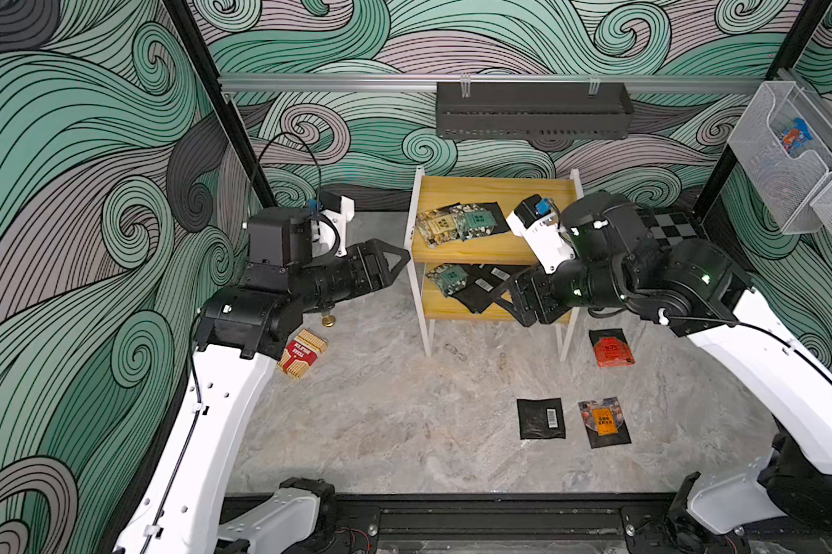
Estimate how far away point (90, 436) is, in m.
0.665
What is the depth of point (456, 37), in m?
0.913
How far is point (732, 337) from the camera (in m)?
0.393
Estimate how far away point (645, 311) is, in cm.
41.9
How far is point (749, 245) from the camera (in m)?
1.074
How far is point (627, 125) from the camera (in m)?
0.907
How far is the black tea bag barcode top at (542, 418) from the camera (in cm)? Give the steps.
Opposite edges: (519, 420), (565, 417)
Physical span ≈ 9.0 cm
Span in the image = √((565 - 519)² + (420 - 417)²) = 46 px
Focal length ≈ 450 px
Distance = focal length × physical span / span in the image = 450 × 9.0 / 46 = 88.0 cm
